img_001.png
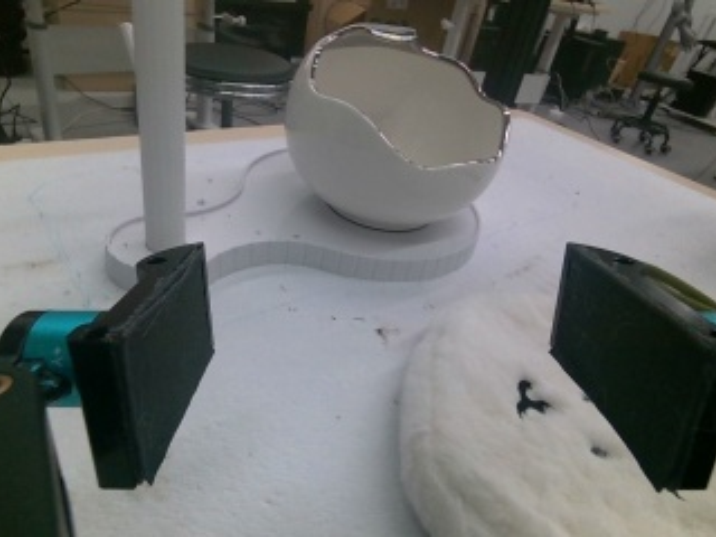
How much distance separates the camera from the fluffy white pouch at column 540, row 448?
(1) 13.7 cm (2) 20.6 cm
2
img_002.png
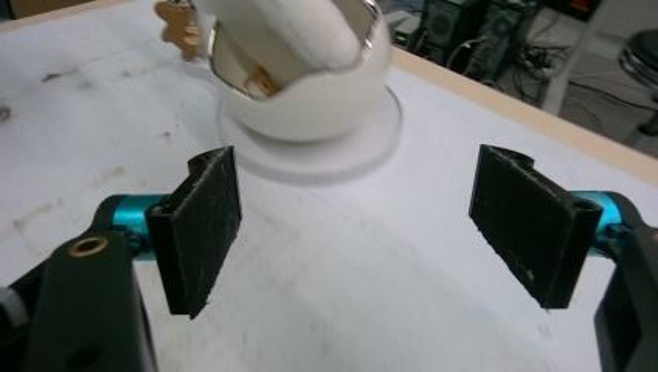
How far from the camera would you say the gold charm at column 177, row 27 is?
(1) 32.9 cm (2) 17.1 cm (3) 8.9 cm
1
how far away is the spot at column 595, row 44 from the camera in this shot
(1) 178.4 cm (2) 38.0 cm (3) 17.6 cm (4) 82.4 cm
1
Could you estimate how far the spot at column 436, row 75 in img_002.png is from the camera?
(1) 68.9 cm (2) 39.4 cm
2
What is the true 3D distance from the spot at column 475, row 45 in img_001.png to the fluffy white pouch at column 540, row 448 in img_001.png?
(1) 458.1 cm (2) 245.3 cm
2
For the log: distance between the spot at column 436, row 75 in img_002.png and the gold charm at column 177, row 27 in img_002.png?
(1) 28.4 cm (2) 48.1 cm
1
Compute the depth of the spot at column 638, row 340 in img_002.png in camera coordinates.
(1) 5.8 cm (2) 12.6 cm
1
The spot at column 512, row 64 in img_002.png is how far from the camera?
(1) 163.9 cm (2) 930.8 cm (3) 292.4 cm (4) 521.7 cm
1
